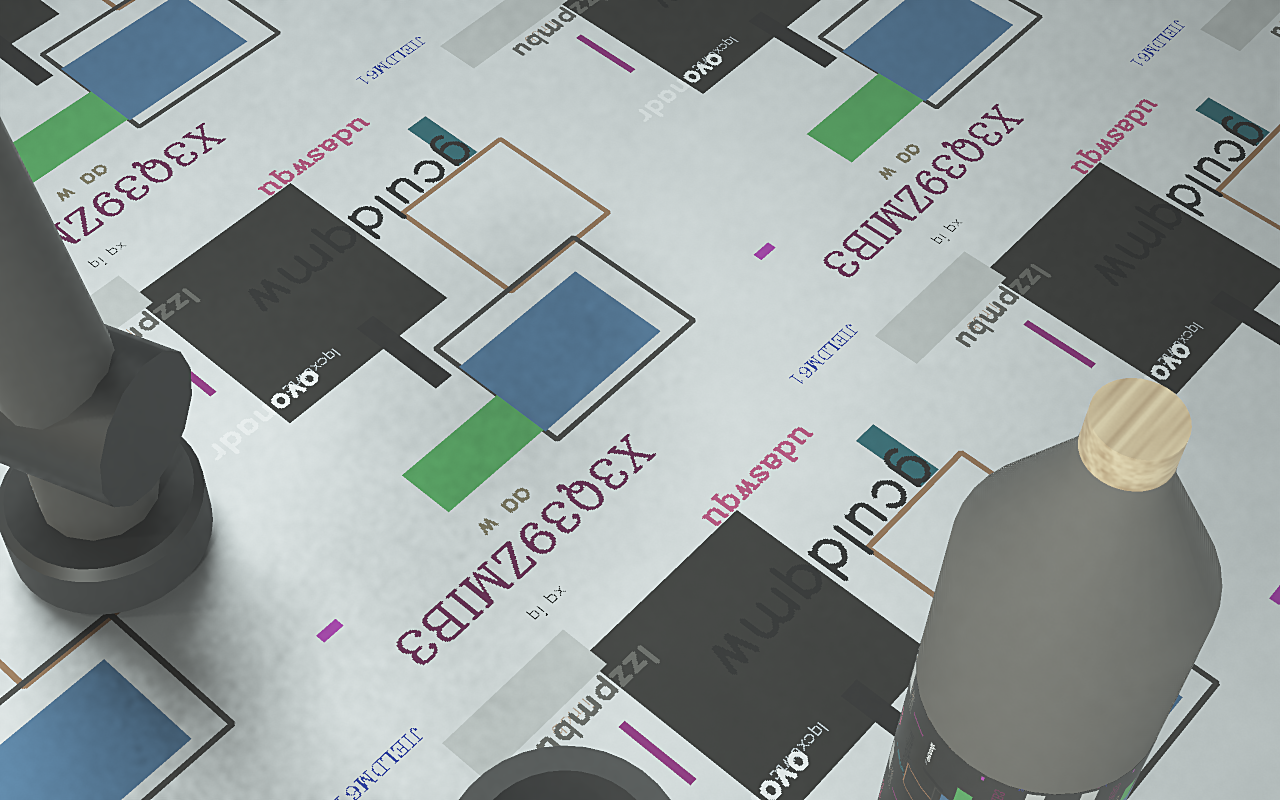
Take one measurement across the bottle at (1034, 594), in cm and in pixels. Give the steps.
Physical span ~ 8.5 cm
Edge pixels: (941, 569), (1204, 642)
Span in the image = sqrt((1204 - 941)**2 + (642 - 569)**2) = 273 px
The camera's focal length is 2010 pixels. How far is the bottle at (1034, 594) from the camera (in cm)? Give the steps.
Depth = focal length * physical span / span in the image = 2010 * 8.5 / 273 = 62.6 cm
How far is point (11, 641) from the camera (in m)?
0.887
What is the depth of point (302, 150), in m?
1.071
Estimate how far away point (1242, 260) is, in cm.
104.3
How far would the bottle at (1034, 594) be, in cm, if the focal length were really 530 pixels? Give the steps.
Depth = focal length * physical span / span in the image = 530 * 8.5 / 273 = 16.5 cm
